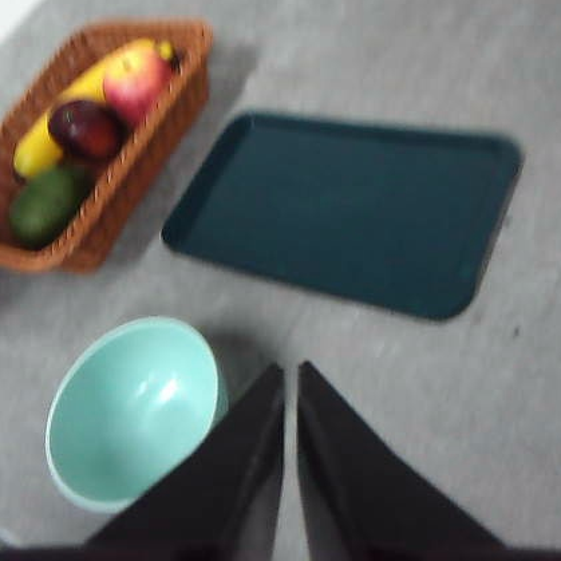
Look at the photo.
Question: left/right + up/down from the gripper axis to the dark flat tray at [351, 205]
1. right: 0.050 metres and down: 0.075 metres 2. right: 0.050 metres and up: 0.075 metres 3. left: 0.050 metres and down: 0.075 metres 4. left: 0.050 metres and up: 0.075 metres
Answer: 1.

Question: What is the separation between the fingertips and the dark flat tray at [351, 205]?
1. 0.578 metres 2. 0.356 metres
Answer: 2.

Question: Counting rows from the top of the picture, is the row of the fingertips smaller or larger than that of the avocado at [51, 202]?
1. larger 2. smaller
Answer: 1.

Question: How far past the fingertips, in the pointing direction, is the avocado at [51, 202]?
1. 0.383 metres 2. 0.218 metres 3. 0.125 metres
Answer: 1.

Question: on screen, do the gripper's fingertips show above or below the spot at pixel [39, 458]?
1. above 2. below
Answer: 1.

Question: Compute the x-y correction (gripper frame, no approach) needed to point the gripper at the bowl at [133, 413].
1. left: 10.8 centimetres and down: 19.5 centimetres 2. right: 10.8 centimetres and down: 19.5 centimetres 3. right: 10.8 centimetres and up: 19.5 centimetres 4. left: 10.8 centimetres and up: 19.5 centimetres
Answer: 1.

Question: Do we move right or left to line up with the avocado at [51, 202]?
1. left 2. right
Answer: 1.

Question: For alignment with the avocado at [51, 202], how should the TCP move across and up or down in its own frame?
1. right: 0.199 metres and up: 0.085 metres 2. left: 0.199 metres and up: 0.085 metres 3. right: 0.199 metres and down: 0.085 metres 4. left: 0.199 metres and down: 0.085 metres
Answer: 4.

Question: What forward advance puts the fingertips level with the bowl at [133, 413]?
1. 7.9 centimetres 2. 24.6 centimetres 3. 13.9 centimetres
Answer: 2.

